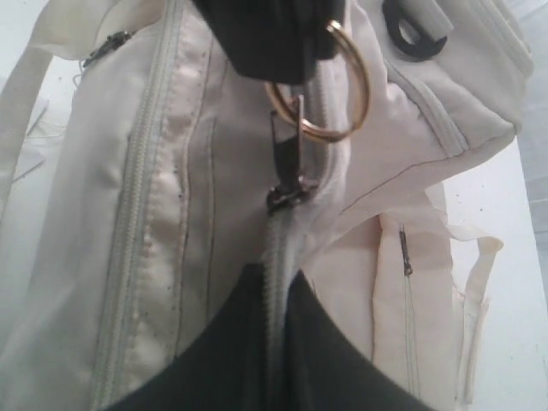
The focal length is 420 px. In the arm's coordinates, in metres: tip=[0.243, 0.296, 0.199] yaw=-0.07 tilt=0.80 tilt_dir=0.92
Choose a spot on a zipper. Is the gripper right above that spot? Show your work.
Zipper: at (409, 355)
Going straight down, the gripper lands at: (121, 306)
Error right in the image ≈ 0.241 m
Error up in the image ≈ -0.037 m
Image right, in the arm's axes = (cos(yaw), sin(yaw)) = (cos(-0.07), sin(-0.07)) = (0.998, -0.070)
Image up, in the arm's axes = (-sin(yaw), cos(yaw)) = (0.070, 0.998)
Move = error right · image right + error up · image up = 0.241 · (0.998, -0.070) + (-0.037) · (0.070, 0.998) = (0.238, -0.054) m
New position = tip + move = (0.243, 0.296) + (0.238, -0.054) = (0.481, 0.242) m
Distance to move = √(0.238² + (-0.054)²) = 0.244 m
Lined up (within 0.02 m)? 0.244 ≥ 0.02, so no
